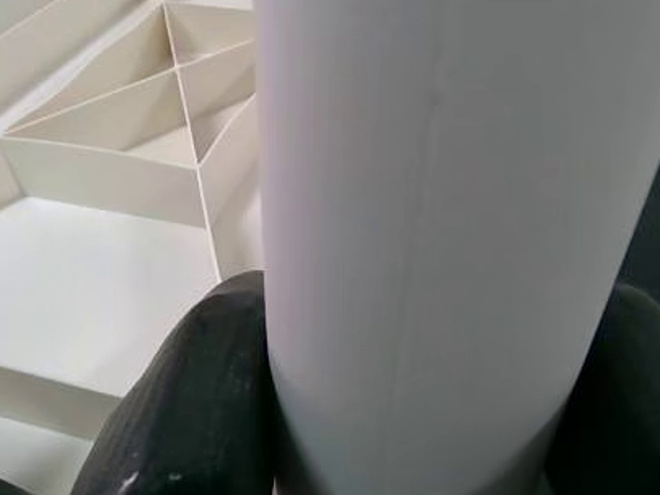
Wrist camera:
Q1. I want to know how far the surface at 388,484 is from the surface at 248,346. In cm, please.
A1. 2 cm

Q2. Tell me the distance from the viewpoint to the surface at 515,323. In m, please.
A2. 0.06 m

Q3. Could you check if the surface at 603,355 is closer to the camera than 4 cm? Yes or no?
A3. no

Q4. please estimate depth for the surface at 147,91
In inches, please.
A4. 13 in

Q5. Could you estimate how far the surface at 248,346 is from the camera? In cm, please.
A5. 7 cm

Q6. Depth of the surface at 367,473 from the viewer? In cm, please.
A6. 7 cm

